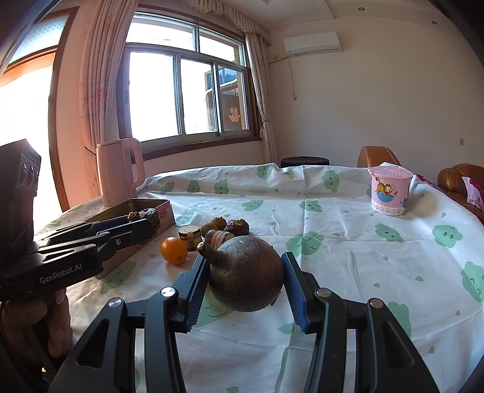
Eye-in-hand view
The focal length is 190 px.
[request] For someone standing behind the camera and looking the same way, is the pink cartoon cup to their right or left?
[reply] Right.
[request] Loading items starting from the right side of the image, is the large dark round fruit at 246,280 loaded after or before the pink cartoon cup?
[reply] After.
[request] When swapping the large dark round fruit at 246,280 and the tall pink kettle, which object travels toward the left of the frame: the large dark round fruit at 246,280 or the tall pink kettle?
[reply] The large dark round fruit.
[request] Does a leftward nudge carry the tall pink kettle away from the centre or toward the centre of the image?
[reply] Away from the centre.
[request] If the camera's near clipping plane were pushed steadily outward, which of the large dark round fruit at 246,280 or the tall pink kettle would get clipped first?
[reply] The large dark round fruit.
